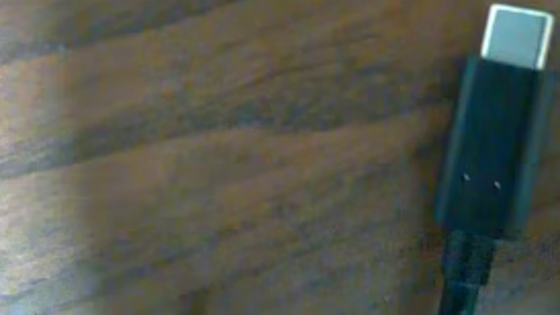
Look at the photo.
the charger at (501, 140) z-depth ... 83 mm
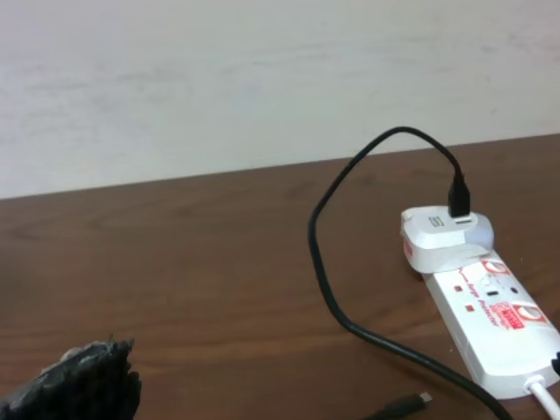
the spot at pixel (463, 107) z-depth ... 592 mm
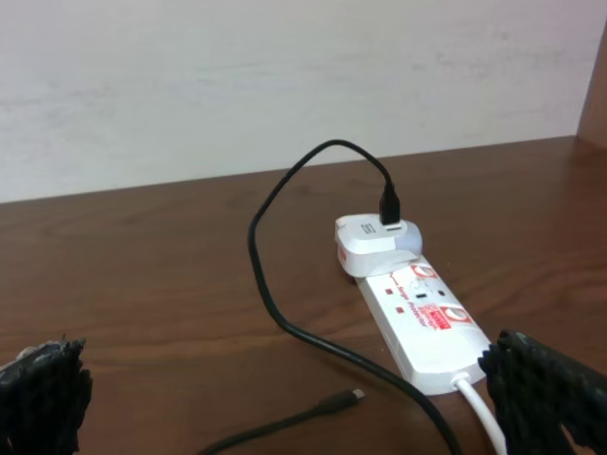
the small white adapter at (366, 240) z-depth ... 348 mm
